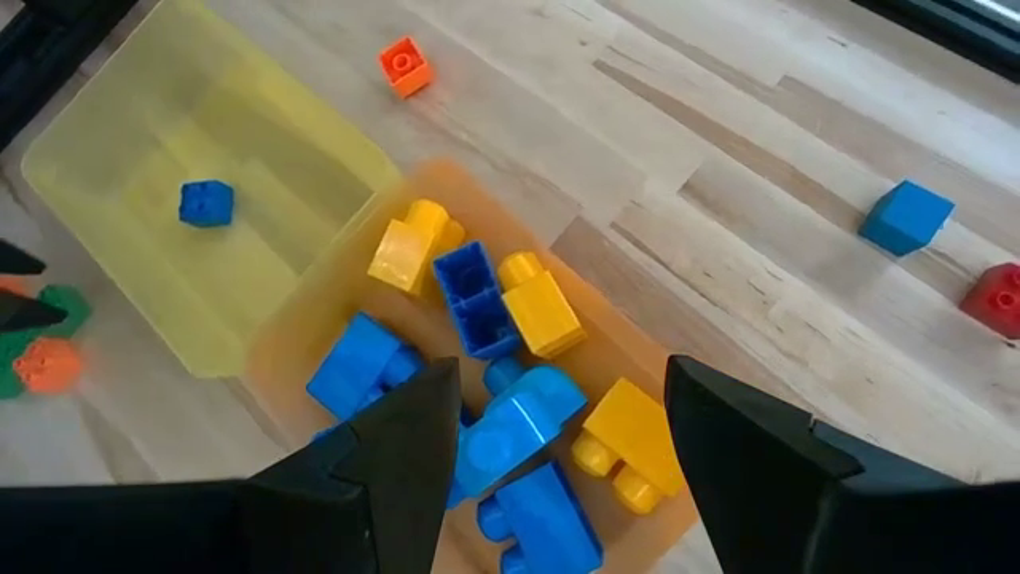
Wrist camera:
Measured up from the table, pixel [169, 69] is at 1.2 inches.
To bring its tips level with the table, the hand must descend 9.5 inches.
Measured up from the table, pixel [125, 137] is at 0.7 inches.
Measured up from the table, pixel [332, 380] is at 1.3 inches.
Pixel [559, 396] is 1.4 inches above the table.
